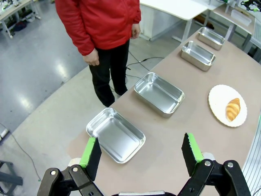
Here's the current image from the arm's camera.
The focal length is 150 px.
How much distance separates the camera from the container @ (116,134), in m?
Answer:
0.523 metres
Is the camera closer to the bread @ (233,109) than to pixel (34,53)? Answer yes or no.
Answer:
yes
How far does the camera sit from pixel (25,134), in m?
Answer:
1.411 metres
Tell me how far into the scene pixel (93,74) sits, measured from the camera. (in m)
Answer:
1.110 metres
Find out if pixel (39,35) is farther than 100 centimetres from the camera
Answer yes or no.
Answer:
yes
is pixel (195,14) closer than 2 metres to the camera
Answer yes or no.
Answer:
yes
